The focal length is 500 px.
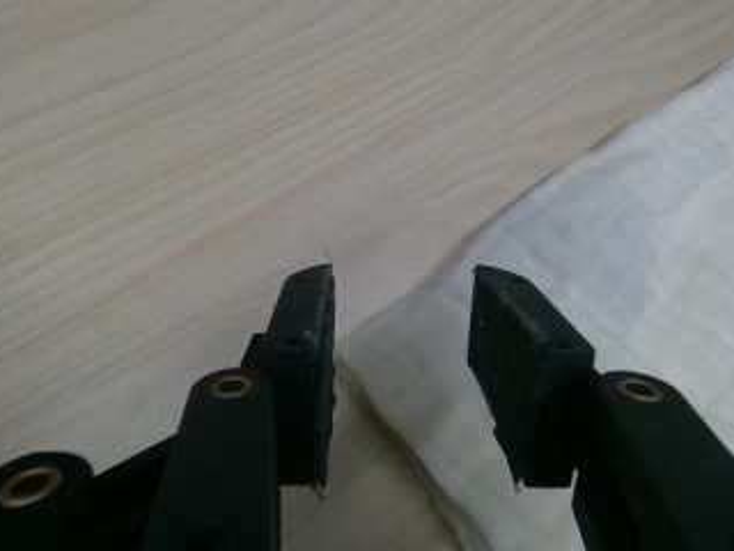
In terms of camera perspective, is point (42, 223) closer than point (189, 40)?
Yes

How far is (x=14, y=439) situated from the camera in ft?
0.396

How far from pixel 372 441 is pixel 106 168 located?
12.1cm

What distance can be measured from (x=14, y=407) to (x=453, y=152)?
0.481 feet

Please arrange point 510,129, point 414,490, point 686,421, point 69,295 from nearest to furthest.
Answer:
point 686,421 < point 414,490 < point 69,295 < point 510,129

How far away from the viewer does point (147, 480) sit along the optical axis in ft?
0.210

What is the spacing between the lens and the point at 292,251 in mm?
148

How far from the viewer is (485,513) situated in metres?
0.117

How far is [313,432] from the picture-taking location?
0.248ft

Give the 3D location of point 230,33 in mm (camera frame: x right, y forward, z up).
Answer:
(-53, 193, 95)

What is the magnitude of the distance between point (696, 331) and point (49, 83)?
0.746 feet

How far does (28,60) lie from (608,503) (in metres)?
0.225

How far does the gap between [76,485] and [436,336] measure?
0.320 ft

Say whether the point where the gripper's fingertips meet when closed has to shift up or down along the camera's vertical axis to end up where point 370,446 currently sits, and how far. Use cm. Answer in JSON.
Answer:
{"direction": "down", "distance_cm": 3.5}

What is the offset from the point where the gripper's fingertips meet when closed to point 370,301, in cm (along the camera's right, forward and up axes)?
(-0.7, 2.8, 0.0)

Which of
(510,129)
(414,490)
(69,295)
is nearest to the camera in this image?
(414,490)

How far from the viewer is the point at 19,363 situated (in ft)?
0.425

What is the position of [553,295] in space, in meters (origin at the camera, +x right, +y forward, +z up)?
(0.054, 0.144, -0.006)

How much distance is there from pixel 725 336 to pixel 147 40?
0.721ft

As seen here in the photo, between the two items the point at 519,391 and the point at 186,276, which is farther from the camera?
the point at 186,276

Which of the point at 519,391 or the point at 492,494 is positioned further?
the point at 492,494

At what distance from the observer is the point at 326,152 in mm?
166

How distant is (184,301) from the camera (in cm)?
13.9

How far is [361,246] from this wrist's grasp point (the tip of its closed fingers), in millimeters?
41

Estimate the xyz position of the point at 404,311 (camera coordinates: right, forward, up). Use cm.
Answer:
(1.1, 14.0, -1.0)

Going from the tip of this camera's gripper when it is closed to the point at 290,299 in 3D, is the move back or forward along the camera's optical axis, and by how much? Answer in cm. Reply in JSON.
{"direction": "back", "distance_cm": 2.5}

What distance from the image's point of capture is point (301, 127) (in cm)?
17.2
